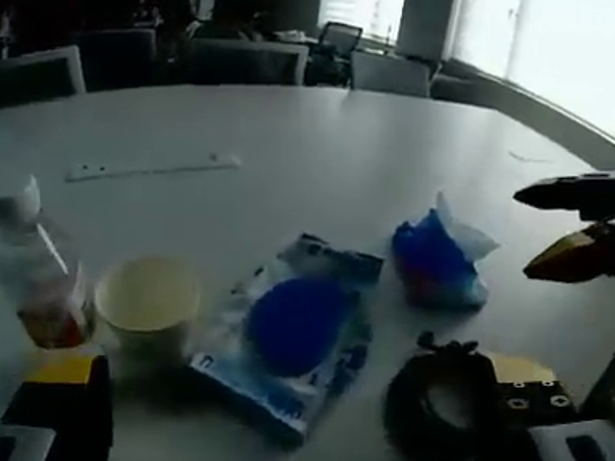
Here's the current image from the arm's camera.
**Let me know the depth of the point at (550, 88).
[A] 175.5 cm [B] 105.5 cm**
A

**Let me know the depth of the point at (252, 330).
[A] 11.7 cm [B] 29.9 cm [C] 7.4 cm [D] 18.7 cm**
B

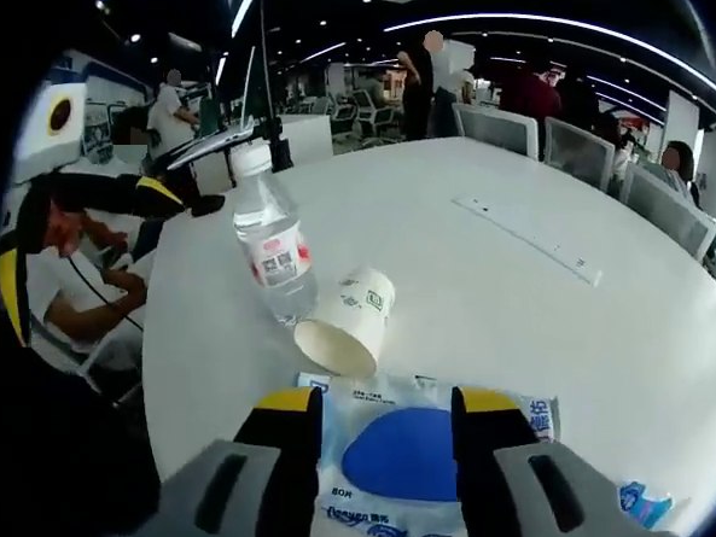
**Let me know the depth of the point at (415, 278).
[A] 68.9 cm [B] 32.3 cm**
B

**Let me know the depth of the point at (408, 264).
[A] 19.3 cm [B] 34.4 cm**
B

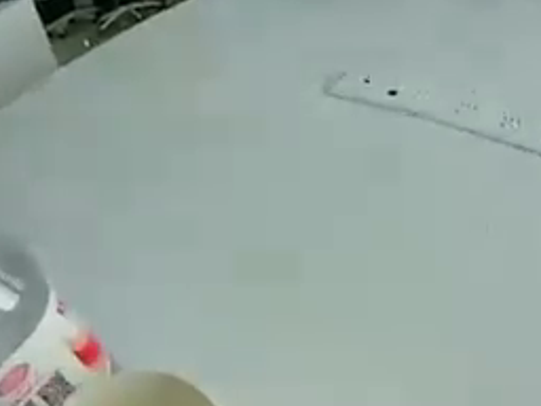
**Let me know the depth of the point at (375, 53).
[A] 96.9 cm [B] 51.9 cm**
B

**Let me know the depth of the point at (383, 176).
[A] 34.1 cm [B] 58.4 cm**
A

